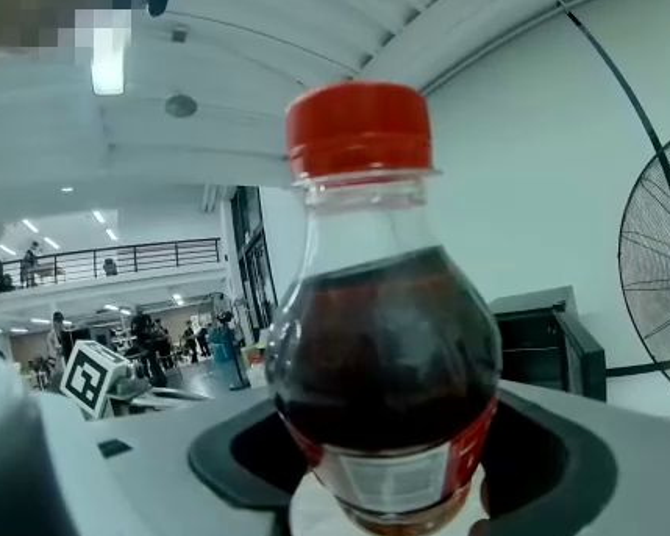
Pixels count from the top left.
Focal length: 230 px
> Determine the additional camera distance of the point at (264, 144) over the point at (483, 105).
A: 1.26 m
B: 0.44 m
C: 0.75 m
A
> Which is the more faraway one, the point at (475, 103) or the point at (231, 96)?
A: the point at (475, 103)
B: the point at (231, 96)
B
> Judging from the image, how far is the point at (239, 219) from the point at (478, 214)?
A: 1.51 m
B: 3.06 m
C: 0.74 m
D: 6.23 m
D
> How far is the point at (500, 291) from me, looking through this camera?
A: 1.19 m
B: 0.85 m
A
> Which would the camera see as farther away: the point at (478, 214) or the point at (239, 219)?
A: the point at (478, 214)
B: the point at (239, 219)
B
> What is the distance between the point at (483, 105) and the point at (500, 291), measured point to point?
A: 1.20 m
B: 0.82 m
A
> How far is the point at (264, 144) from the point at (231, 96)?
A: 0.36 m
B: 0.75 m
B
